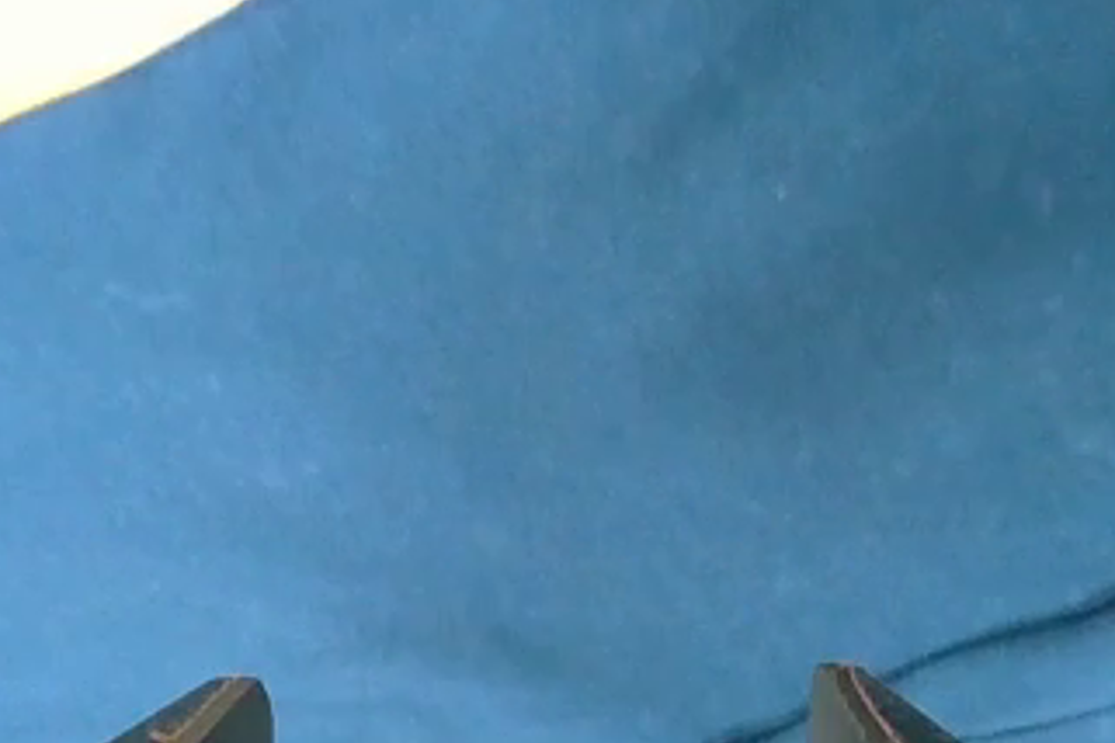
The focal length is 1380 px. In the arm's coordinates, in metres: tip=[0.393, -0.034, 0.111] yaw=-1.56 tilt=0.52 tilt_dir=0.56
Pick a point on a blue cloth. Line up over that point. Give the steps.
Blue cloth: at (936, 192)
Spot straight below the gripper: (698, 432)
Offset right in the image ≈ 0.034 m
Offset up in the image ≈ 0.040 m
Image right, in the arm's axes = (cos(yaw), sin(yaw)) = (cos(-1.56), sin(-1.56)) = (0.011, -1.000)
Image up, in the arm's axes = (-sin(yaw), cos(yaw)) = (1.000, 0.011)
Move = offset right * image right + offset up * image up = 0.034 * (0.011, -1.000) + 0.040 * (1.000, 0.011) = (0.040, -0.034) m
New position = tip + move = (0.393, -0.034) + (0.040, -0.034) = (0.433, -0.068) m
Length of the move = sqrt(0.040^2 + (-0.034)^2) = 0.052 m
Lined up before moving (within 0.02 m)? 0.052 >= 0.02, so no
